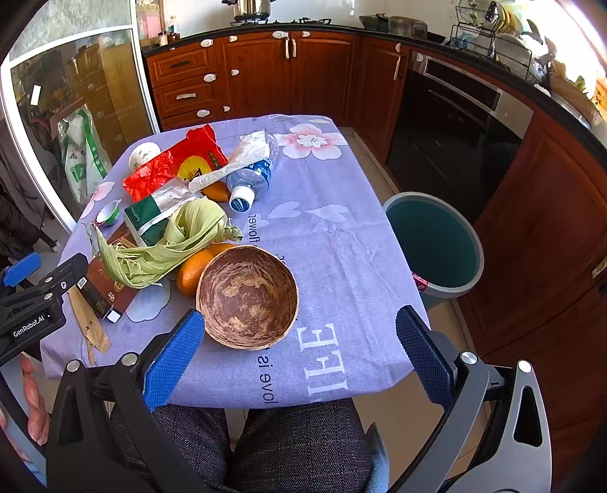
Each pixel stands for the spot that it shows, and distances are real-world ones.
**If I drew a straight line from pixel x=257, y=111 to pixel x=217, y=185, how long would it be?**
approx. 116.7cm

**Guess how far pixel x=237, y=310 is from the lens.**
approx. 23.2cm

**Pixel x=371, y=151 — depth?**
approx. 122.4cm

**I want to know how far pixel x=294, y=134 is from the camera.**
approx. 48.4cm

